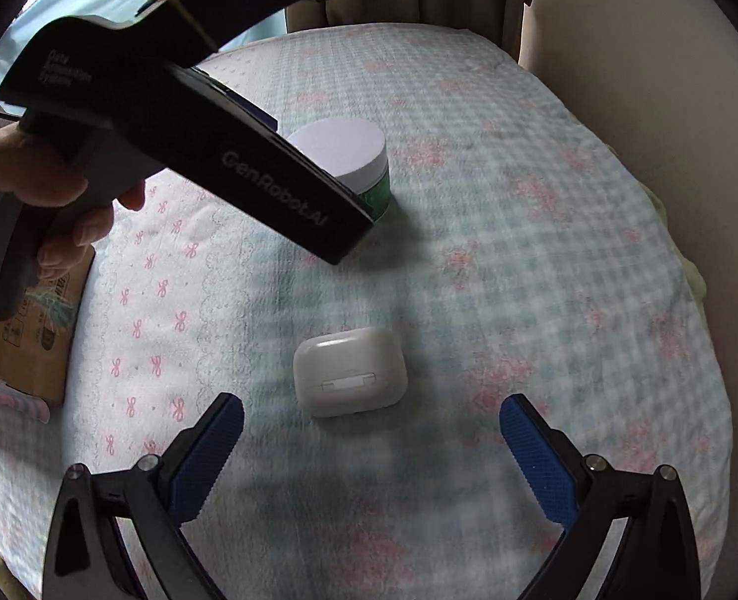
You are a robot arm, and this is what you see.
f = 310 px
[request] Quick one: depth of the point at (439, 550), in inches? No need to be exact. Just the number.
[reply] 4
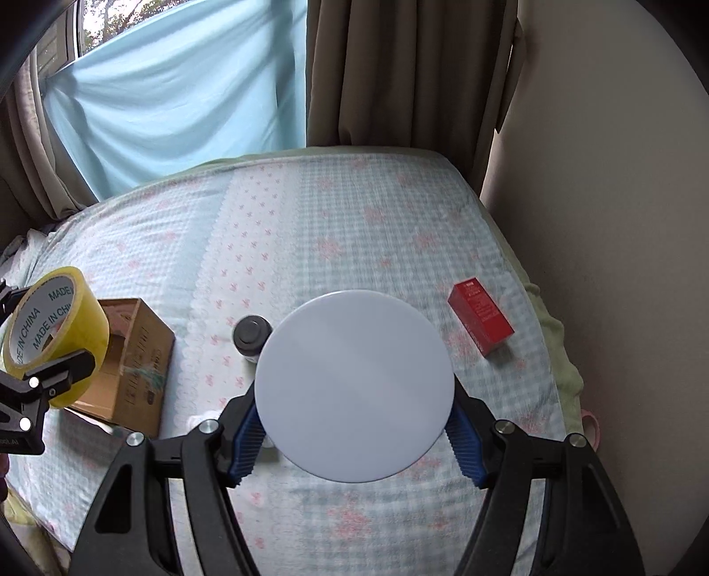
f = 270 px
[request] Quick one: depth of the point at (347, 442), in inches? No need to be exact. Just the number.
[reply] 3
